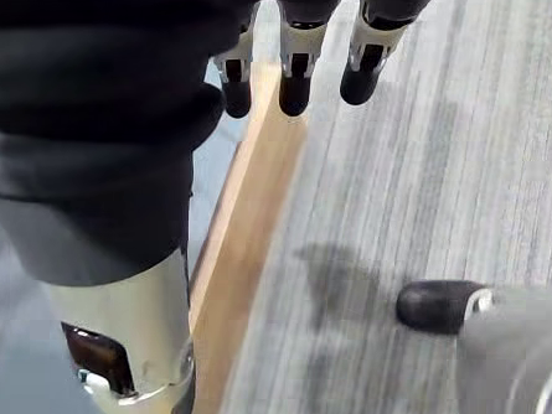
Input: Depth reading at the spot at (449,5)?
Output: 63 cm
Input: How far is the wooden board at pixel (249,206) from where the picture was taken?
Output: 51 cm
Input: Can you tell how far the spot at (465,145) is from the camera?
Output: 58 cm
Input: In this image, is the spot at (98,363) over 3.6 cm away from the camera? (Y/N)
Output: Y
Input: Kindly provide the distance between the spot at (174,289) and the wooden board at pixel (249,206).
Output: 43 cm
Input: Depth comparison between the spot at (174,289) and the spot at (489,151): which is farther?
Output: The spot at (489,151)
